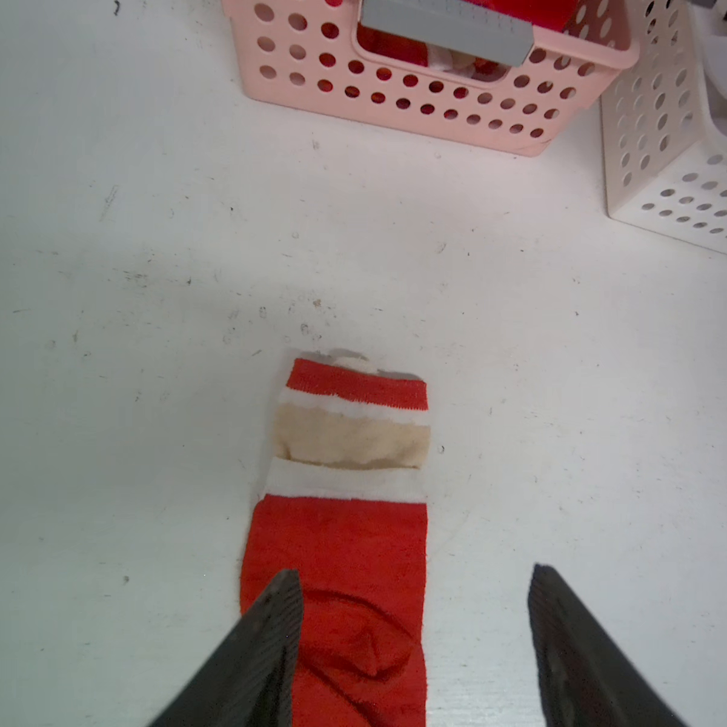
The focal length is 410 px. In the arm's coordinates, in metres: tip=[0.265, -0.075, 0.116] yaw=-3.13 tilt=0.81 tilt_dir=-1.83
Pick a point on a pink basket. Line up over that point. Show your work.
Pink basket: at (306, 66)
Going straight down, the gripper lands at: (359, 541)
Gap right in the image ≈ -0.041 m
Gap up in the image ≈ 0.216 m
Image right, in the arm's axes = (cos(yaw), sin(yaw)) = (cos(-3.13), sin(-3.13)) = (-1.000, -0.012)
Image up, in the arm's axes = (-sin(yaw), cos(yaw)) = (0.012, -1.000)
Move = gap right * image right + gap up * image up = -0.041 * (-1.000, -0.012) + 0.216 * (0.012, -1.000) = (0.044, -0.216) m
Target = tip + move = (0.265, -0.075) + (0.044, -0.216) = (0.309, -0.291) m
Distance to move = sqrt(0.044^2 + (-0.216)^2) = 0.220 m
Already lined up (within 0.02 m)? 0.220 >= 0.02, so no
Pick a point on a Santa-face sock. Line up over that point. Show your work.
Santa-face sock: at (338, 518)
Going straight down, the gripper lands at: (359, 541)
Gap right in the image ≈ -0.011 m
Gap up in the image ≈ 0.010 m
Image right, in the arm's axes = (cos(yaw), sin(yaw)) = (cos(-3.13), sin(-3.13)) = (-1.000, -0.012)
Image up, in the arm's axes = (-sin(yaw), cos(yaw)) = (0.012, -1.000)
Move = gap right * image right + gap up * image up = -0.011 * (-1.000, -0.012) + 0.010 * (0.012, -1.000) = (0.011, -0.010) m
Target = tip + move = (0.265, -0.075) + (0.011, -0.010) = (0.276, -0.085) m
Distance to move = sqrt(0.011^2 + (-0.010)^2) = 0.015 m
Already lined up (within 0.02 m)? 0.015 < 0.02, so yes
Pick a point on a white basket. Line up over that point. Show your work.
White basket: at (682, 175)
Going straight down, the gripper lands at: (359, 541)
Gap right in the image ≈ 0.175 m
Gap up in the image ≈ 0.188 m
Image right, in the arm's axes = (cos(yaw), sin(yaw)) = (cos(-3.13), sin(-3.13)) = (-1.000, -0.012)
Image up, in the arm's axes = (-sin(yaw), cos(yaw)) = (0.012, -1.000)
Move = gap right * image right + gap up * image up = 0.175 * (-1.000, -0.012) + 0.188 * (0.012, -1.000) = (-0.173, -0.190) m
Target = tip + move = (0.265, -0.075) + (-0.173, -0.190) = (0.092, -0.265) m
Distance to move = sqrt((-0.173)^2 + (-0.190)^2) = 0.257 m
Already lined up (within 0.02 m)? 0.257 >= 0.02, so no
